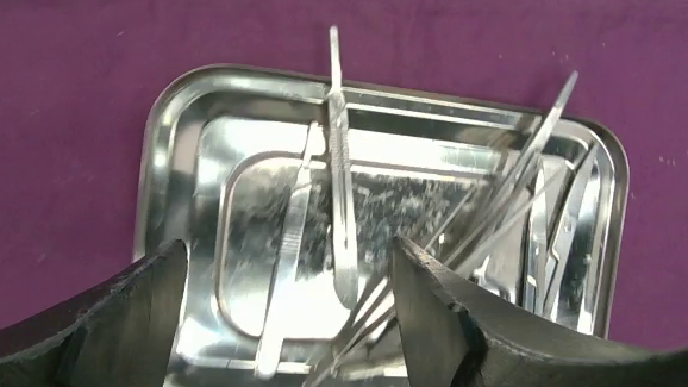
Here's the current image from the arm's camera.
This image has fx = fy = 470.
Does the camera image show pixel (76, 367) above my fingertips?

no

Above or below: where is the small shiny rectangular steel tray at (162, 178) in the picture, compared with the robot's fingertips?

above

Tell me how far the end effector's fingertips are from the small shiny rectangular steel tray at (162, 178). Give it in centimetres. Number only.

9.0

